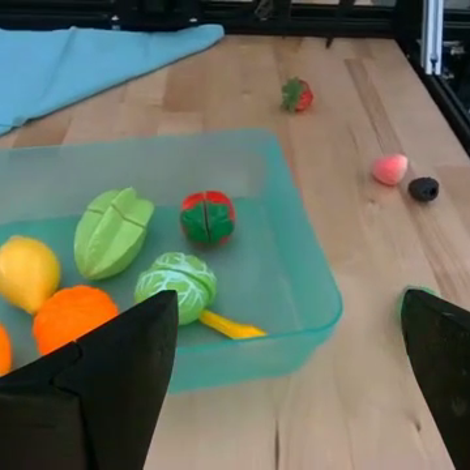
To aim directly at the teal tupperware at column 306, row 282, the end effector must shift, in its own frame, down.
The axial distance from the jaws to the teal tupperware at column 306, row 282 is 6.3in.
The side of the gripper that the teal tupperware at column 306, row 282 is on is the right.
